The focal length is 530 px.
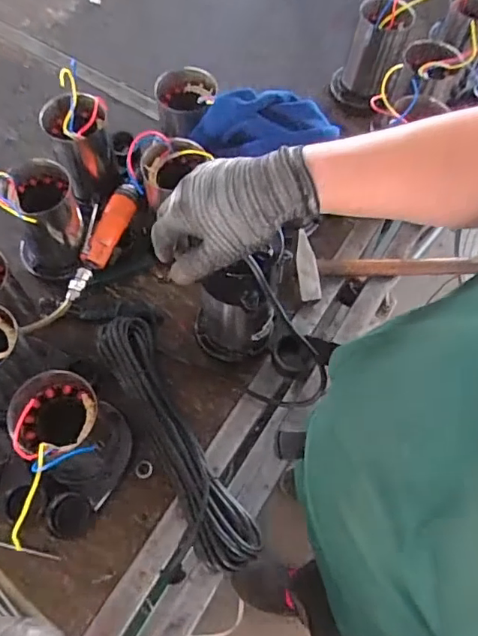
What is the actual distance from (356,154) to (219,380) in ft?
1.325

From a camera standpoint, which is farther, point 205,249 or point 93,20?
point 93,20

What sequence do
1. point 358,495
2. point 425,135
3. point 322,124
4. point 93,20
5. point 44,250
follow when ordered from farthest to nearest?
point 93,20 → point 44,250 → point 322,124 → point 425,135 → point 358,495

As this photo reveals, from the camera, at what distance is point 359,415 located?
0.418 metres

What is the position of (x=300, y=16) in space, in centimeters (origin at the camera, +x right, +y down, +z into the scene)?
(14.6, -71.9, 124.2)

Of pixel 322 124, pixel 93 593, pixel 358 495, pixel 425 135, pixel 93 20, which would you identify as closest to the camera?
pixel 358 495

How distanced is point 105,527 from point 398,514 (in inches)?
17.33

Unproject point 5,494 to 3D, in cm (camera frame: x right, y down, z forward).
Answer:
(-28.4, 21.5, 64.4)

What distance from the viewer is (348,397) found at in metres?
0.449

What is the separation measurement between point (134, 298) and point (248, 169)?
0.391 m

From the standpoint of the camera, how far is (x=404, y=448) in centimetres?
35.5

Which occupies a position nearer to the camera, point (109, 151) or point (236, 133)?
point (236, 133)

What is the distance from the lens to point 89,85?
39.64 inches

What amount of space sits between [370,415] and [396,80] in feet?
2.143

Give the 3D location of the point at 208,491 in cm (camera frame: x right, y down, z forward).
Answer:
(-3.8, 21.1, 64.7)

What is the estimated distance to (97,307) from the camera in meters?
0.781

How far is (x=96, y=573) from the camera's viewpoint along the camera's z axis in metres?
0.646

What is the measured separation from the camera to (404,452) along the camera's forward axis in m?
0.354

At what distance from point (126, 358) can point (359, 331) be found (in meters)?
0.348

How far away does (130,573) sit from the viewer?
648 mm

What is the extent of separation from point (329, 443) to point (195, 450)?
0.934 feet

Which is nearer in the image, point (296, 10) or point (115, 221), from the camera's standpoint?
point (115, 221)

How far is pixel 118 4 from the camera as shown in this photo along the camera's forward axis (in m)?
1.153
